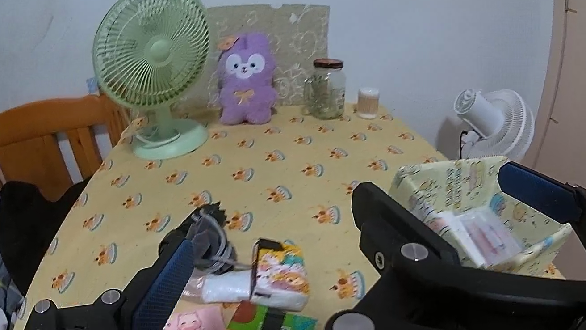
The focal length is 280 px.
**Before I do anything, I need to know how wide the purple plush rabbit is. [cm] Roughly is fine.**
13

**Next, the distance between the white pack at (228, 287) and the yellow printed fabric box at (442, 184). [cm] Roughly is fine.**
27

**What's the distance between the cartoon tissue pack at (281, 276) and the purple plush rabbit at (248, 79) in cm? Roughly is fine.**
47

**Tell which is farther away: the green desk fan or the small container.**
small container

